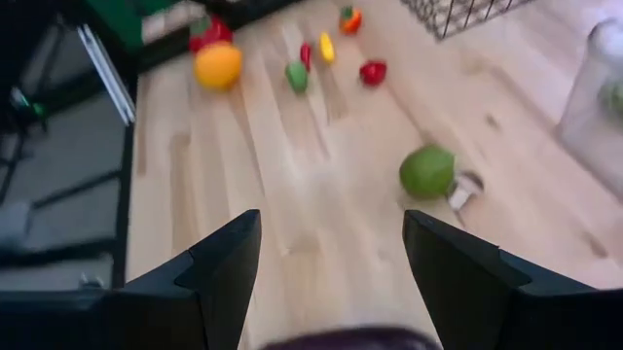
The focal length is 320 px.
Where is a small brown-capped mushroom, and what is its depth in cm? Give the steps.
Pixel: (468, 181)
Opposite edges: (447, 199), (478, 176)
Span in the image = sqrt((478 - 447)**2 + (199 - 176)**2) = 39 px
True span ~ 3.4 cm
Depth = focal length * true span / span in the image = 320 * 3.4 / 39 = 27.9 cm
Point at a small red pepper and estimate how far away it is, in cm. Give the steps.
Pixel: (373, 71)
Opposite edges: (359, 73), (385, 73)
Span in the image = 385 - 359 = 26 px
True span ~ 3.2 cm
Depth = focal length * true span / span in the image = 320 * 3.2 / 26 = 39.4 cm
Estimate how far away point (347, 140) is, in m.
0.372
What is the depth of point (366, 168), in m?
0.345
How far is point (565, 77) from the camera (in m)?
0.332
